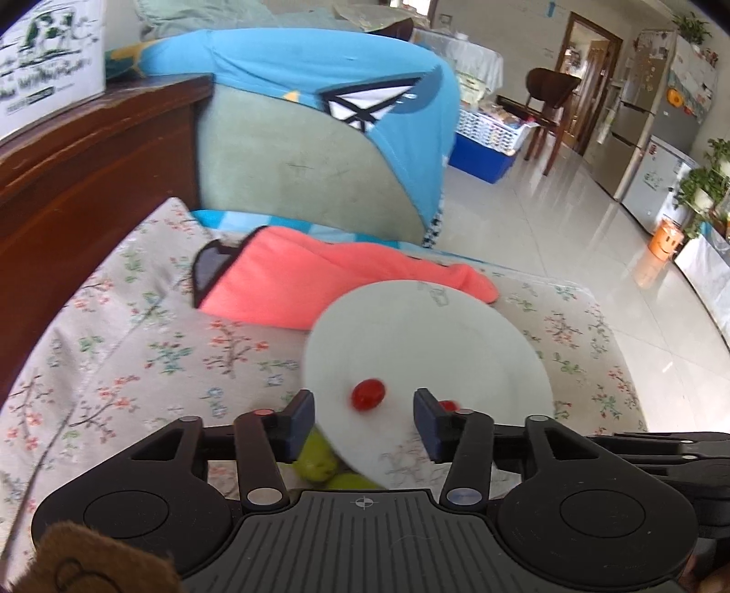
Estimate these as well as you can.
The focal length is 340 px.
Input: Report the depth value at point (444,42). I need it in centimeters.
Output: Approximately 167.4cm.
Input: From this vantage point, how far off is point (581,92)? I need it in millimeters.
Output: Depth: 3197mm.
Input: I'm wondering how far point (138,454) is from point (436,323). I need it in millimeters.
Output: Best guess: 265mm.
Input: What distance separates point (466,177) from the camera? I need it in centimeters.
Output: Its depth is about 158.9cm.
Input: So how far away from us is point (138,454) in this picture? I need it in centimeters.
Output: About 6.9cm from the camera.
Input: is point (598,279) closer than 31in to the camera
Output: No.
